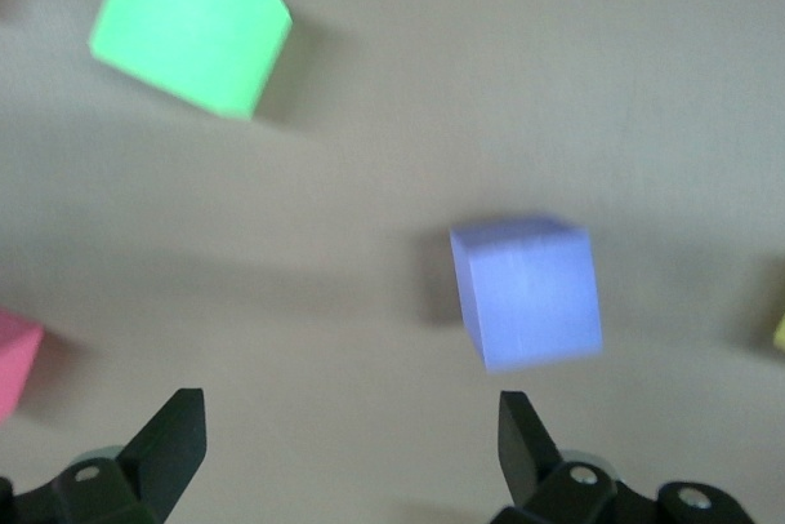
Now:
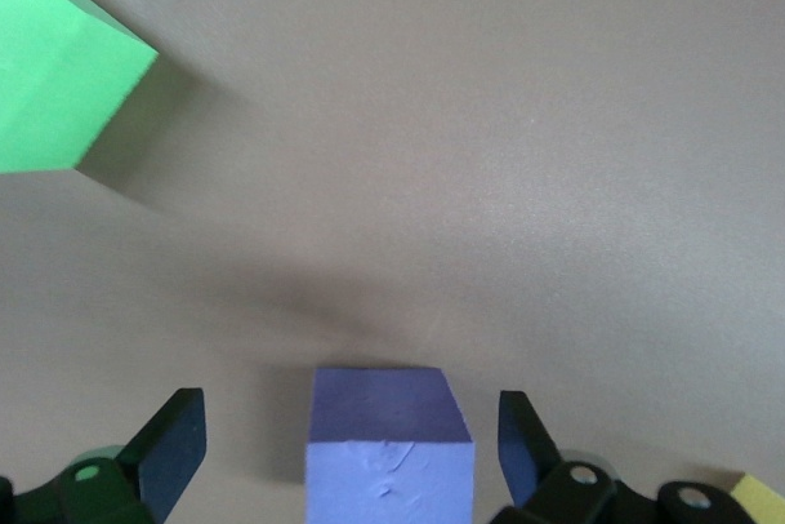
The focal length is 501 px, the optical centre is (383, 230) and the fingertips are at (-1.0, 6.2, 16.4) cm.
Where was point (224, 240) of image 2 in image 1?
[364, 149]
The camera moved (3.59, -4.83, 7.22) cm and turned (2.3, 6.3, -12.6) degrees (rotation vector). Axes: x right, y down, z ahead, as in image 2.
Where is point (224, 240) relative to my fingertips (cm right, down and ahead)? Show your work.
In image 1: (364, 149)
Lens distortion: small
With the camera's turn undone = (364, 149) rotated by (-2.3, -6.3, 12.6) degrees = (325, 161)
Disparity in x = 325 − 224 = 101 px
Pixels from centre = 325 − 383 = -58 px
Depth = (focal length × move right − pixels from centre × move ahead) / disparity = (501 × 3.59 − (-58) × 7.22) / 101 = (1798.59 − (-418.76)) / 101 = 2217.35 / 101 = 22.0 cm
Right of the camera = (x − centre x) × depth / focal length = (224 − 383) × 22.0 / 501 = -7.0 cm
Down from the camera = (y − centre y) × depth / focal length = (240 − 230) × 22.0 / 501 = 0.4 cm
Offset = (right, down, depth) − fingertips = (-7.0, 0.4, 22.0) − (-1.0, 6.2, 16.4) = (-6.0, -5.8, 5.6) cm
Between the fingers? no
